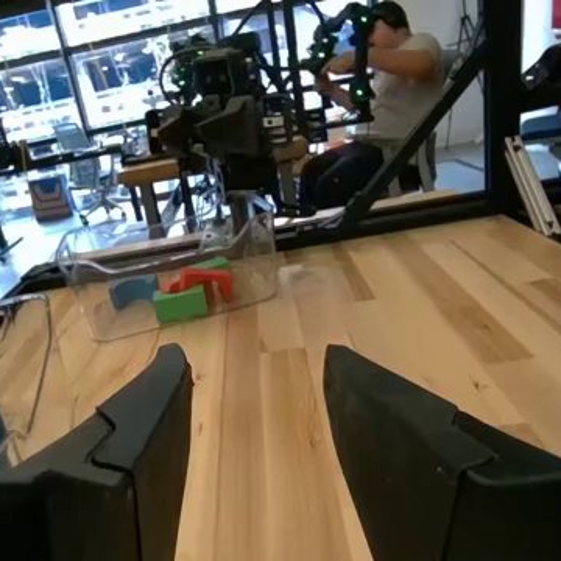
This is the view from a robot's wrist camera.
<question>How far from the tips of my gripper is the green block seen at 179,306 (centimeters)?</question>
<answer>41.3 centimeters</answer>
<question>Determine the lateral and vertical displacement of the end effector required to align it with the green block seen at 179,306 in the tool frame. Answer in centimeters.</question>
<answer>left 4.3 centimeters, then down 14.2 centimeters</answer>
